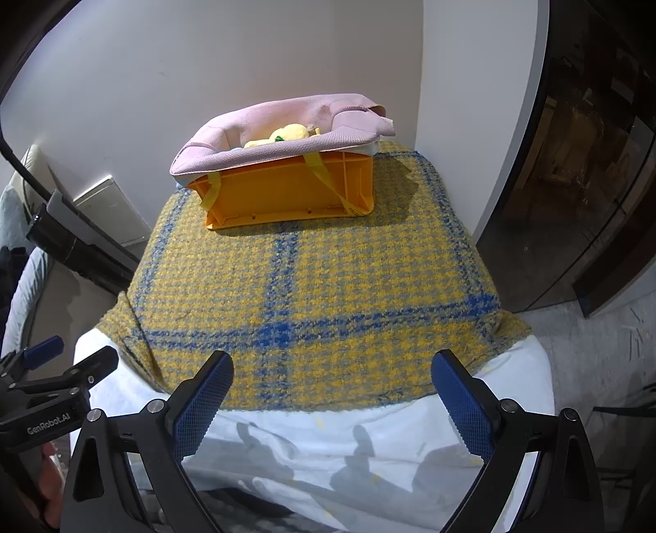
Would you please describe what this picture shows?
A gripper with blue textured pads faces a table covered by a white sheet and a yellow and blue blanket, on which sits an orange container with a pink fabric rim and something yellow inside.
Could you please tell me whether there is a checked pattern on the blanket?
Yes, it is checked.
Compared with the white sheet at pixel <369, 443>, is the orange plastic crate at pixel <287, 191> closer to the camera? (Y/N)
N
depth from camera for the surface at <335, 83>
I need it in millimetres.
433 millimeters
What depth does the camera see the yellow plush toy at pixel <289, 133> at? I need it in millimetres.
368 millimeters
